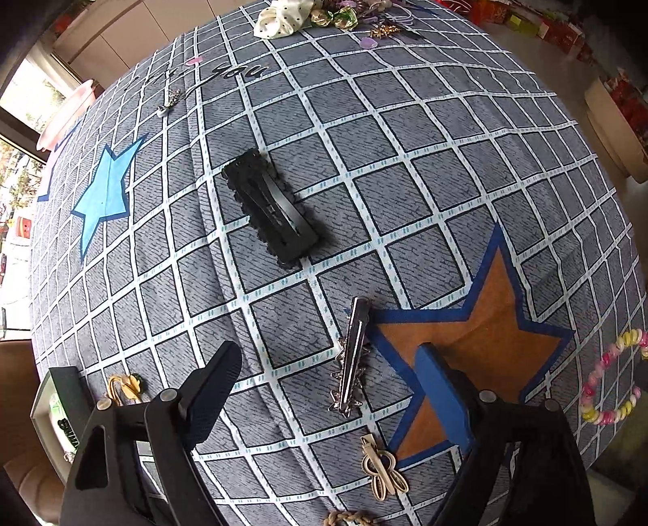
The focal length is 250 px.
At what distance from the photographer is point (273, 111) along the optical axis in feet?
0.484

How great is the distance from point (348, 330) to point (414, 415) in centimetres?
6.2

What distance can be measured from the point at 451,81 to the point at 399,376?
227mm

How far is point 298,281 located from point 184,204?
96 mm

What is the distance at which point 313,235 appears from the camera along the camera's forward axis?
0.125 meters

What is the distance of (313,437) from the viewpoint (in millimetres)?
117

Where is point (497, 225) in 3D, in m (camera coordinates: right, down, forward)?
(0.105, -0.031, 0.125)

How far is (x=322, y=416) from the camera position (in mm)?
119

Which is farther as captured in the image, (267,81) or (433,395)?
(267,81)

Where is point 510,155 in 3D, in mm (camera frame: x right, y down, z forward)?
(135, -89, 130)

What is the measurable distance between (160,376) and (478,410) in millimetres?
174

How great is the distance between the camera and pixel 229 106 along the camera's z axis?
0.502 feet

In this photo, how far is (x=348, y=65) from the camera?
15.2cm

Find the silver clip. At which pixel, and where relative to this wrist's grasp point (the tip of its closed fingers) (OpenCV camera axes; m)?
(351, 355), offset (0.012, 0.004, -0.013)

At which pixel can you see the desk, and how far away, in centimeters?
(406, 122), 13.8 centimeters

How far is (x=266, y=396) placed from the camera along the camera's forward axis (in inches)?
4.80

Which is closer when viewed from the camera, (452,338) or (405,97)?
(452,338)

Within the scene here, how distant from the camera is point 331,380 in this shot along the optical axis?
0.400 ft
